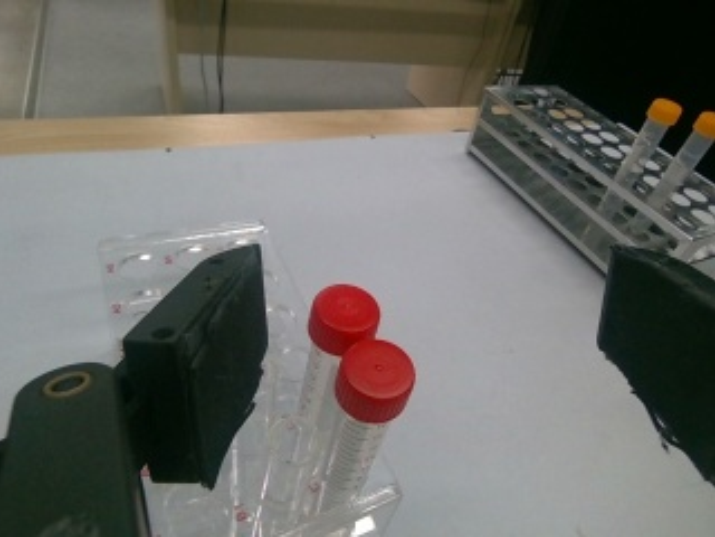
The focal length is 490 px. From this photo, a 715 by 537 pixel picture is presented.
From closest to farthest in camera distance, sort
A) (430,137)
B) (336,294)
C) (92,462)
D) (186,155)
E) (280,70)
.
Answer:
(92,462), (336,294), (186,155), (430,137), (280,70)

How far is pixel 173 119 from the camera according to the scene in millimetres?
504

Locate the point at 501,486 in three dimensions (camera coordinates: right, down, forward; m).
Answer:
(0.074, 0.112, 0.244)

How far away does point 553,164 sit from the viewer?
0.429m

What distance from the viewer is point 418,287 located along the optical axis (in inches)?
13.64

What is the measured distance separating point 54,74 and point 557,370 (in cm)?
229.3

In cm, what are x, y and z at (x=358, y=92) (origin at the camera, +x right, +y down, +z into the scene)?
(0.7, -82.5, 228.0)

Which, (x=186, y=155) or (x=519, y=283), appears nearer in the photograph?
(x=519, y=283)

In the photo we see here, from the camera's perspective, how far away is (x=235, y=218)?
14.63 inches

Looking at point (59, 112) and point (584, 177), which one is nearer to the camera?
point (584, 177)

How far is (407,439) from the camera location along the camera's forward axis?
10.09 inches

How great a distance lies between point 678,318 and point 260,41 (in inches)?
63.38

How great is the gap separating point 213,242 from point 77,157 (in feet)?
0.748

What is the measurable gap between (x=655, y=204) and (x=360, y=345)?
0.312m

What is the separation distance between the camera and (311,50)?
5.093ft

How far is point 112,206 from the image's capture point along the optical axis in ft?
1.177

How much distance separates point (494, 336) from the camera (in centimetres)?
32.3

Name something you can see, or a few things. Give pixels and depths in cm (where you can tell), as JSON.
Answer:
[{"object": "metal rack", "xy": [593, 168], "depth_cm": 37.5}, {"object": "clear plastic rack", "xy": [161, 262]}]
